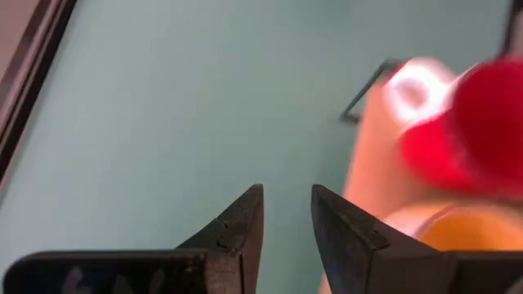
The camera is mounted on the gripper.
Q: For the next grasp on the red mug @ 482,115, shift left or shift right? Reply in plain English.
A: It's right for the red mug @ 482,115.
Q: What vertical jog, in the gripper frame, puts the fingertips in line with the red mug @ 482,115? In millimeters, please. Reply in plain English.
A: Moving 19 millimetres up aligns it.
